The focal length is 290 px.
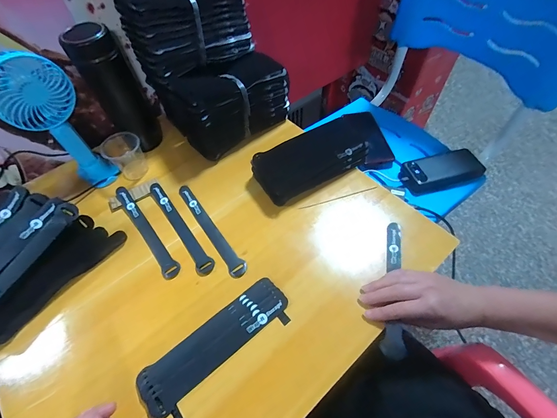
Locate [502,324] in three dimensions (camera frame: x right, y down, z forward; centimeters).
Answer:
(27.6, 14.2, 35.2)

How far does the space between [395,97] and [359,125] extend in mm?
480

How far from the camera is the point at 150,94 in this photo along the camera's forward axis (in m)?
0.62

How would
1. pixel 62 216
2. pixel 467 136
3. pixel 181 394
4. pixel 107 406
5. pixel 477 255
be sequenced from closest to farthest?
1. pixel 107 406
2. pixel 181 394
3. pixel 62 216
4. pixel 477 255
5. pixel 467 136

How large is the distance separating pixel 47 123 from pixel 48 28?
0.549 feet

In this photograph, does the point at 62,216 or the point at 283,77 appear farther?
the point at 283,77

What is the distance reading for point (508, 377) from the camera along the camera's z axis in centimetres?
35.3

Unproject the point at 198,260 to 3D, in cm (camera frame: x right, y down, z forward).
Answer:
(-12.0, 7.7, 43.2)

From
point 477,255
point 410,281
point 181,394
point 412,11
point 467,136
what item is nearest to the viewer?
point 181,394

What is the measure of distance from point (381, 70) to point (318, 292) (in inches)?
39.73

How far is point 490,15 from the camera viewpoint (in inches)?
23.28

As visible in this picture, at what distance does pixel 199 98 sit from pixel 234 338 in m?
0.37

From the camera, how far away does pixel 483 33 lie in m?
0.61

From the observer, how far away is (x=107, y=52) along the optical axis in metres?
0.47

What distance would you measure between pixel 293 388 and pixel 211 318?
5.36 inches

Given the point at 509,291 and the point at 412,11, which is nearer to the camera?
the point at 509,291

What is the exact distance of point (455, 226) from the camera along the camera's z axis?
106.0 centimetres

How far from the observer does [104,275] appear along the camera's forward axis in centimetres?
43.8

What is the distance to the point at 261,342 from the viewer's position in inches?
14.48

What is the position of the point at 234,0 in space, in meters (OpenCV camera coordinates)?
(-0.084, -0.400, 0.549)

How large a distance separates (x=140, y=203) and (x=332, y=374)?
1.313ft

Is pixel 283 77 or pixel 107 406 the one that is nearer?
pixel 107 406

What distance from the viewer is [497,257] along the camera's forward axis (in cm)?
101.3
